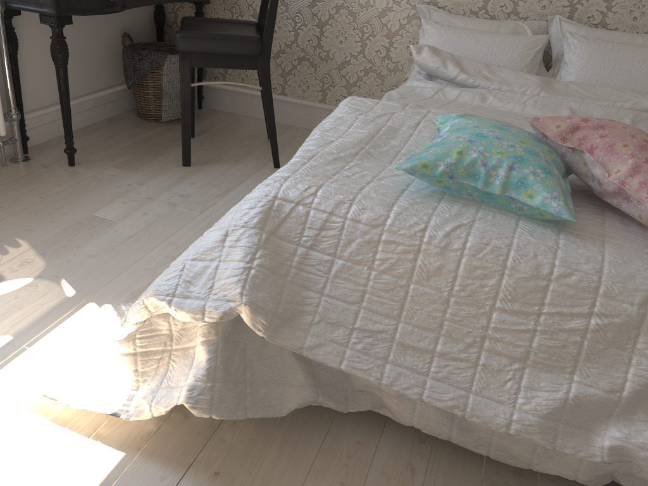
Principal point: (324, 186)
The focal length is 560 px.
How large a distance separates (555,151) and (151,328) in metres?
0.97

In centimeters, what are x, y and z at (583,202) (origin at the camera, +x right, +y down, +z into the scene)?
(59, 4, 127)

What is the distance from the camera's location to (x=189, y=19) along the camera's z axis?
256 centimetres

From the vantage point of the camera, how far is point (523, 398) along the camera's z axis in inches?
40.1

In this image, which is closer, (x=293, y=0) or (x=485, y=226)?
(x=485, y=226)

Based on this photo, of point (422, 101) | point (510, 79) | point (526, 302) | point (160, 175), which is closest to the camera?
point (526, 302)

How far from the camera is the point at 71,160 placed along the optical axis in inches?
93.3

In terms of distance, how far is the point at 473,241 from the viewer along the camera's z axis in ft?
3.55

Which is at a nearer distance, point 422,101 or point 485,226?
point 485,226

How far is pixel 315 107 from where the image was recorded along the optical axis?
3.04 m

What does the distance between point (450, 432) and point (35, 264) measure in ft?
4.30

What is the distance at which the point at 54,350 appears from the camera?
139 centimetres

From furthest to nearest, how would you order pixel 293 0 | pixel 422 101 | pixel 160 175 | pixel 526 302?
pixel 293 0
pixel 160 175
pixel 422 101
pixel 526 302

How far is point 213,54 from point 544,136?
4.82ft

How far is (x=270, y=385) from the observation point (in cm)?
116

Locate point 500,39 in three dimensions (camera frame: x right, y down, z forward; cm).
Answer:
(73, -61, 232)

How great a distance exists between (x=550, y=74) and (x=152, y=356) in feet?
6.51

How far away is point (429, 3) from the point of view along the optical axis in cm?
265

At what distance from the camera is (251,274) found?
110 cm

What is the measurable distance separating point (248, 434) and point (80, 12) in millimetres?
1696

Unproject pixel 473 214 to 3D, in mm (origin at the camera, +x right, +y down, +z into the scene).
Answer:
(310, 57, 1155)

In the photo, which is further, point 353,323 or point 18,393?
point 18,393

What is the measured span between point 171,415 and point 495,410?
70 cm
